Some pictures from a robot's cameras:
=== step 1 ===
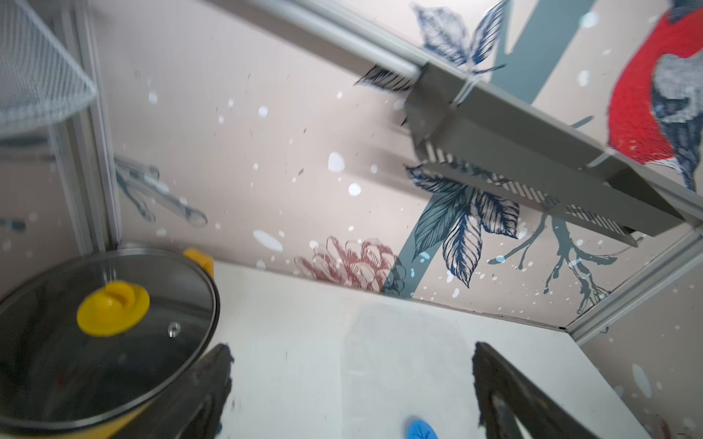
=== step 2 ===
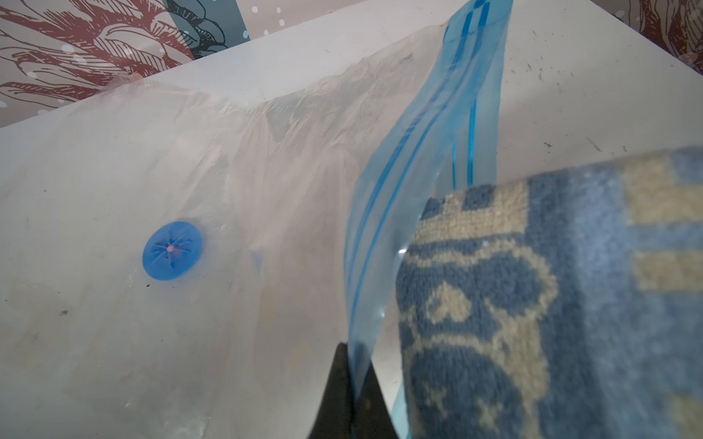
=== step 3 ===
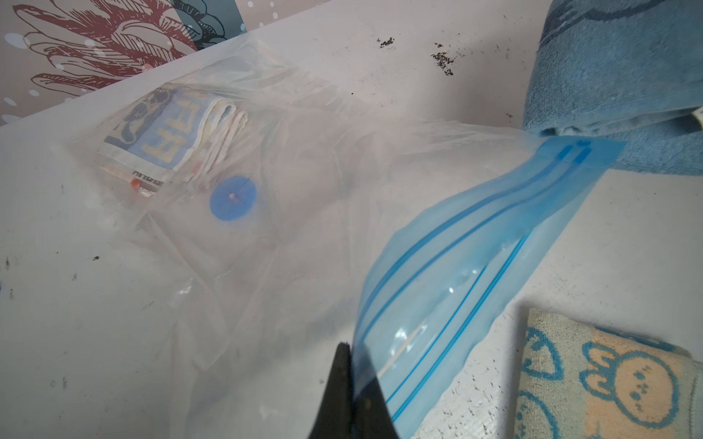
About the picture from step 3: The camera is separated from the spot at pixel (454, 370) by 8.6 inches.
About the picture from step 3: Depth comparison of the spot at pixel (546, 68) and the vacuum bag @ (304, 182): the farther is the vacuum bag @ (304, 182).
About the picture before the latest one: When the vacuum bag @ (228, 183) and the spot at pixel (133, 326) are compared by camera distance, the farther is the vacuum bag @ (228, 183).
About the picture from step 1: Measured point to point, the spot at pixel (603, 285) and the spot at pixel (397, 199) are 26.2 inches apart.
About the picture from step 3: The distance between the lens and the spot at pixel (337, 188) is 11.5 inches.
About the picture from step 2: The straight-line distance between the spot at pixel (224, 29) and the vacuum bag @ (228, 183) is 9.8 inches.
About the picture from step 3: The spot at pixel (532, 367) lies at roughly 8.0 inches from the camera.
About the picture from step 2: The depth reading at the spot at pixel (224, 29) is 14.4 inches.
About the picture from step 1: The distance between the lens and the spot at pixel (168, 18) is 11.9 inches.
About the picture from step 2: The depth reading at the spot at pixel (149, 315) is 8.7 inches.
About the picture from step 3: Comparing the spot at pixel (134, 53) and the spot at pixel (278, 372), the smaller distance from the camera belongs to the spot at pixel (278, 372).
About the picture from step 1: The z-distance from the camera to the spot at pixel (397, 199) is 19.0 inches.
